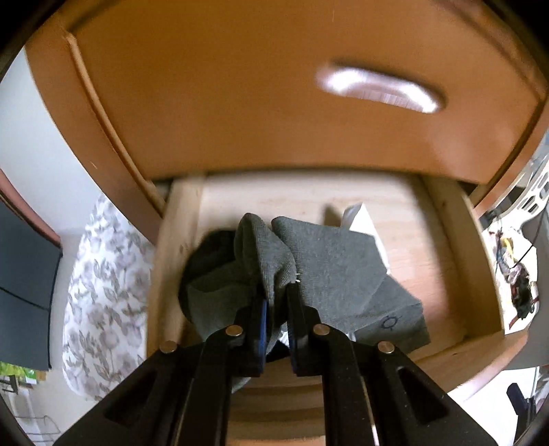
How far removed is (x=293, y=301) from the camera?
0.095m

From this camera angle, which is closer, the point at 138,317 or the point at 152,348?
the point at 152,348

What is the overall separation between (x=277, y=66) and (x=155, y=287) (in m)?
0.174

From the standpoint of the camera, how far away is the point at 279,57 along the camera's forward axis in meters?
0.081

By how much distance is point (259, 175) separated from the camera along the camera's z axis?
0.921 feet

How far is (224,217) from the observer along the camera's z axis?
0.251 meters

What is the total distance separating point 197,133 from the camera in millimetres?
122

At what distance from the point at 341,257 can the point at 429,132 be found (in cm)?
12.3

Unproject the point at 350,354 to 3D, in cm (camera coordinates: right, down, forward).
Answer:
(2.6, 4.0, 6.0)

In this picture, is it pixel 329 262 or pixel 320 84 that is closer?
pixel 320 84

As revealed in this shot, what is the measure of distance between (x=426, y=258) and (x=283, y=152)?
0.743 ft

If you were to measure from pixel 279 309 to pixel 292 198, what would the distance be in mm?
180

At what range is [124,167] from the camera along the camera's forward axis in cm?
12.9

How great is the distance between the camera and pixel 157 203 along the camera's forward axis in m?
0.179

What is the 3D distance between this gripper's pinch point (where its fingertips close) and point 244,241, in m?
0.036

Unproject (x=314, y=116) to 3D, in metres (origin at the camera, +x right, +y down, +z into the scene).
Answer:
(0.026, -0.075, 0.116)

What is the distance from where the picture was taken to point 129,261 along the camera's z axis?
40.8 centimetres

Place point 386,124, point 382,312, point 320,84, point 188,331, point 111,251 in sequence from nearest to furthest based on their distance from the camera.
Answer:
1. point 320,84
2. point 386,124
3. point 382,312
4. point 188,331
5. point 111,251

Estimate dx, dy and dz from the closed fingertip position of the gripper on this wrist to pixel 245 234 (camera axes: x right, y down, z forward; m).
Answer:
(-0.017, -0.035, 0.001)

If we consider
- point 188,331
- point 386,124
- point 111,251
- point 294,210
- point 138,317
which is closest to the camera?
point 386,124

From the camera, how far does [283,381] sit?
6.57 inches

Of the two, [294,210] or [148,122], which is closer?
[148,122]

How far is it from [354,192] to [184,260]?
0.228m

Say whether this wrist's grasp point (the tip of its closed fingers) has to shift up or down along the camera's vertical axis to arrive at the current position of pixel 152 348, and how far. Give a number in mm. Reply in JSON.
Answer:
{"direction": "down", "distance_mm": 51}

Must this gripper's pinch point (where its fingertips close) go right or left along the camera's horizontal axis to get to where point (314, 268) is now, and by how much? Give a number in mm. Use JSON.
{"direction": "right", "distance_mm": 26}

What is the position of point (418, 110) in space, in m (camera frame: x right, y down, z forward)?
(0.101, -0.087, 0.101)

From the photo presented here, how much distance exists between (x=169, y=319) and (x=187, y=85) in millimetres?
172
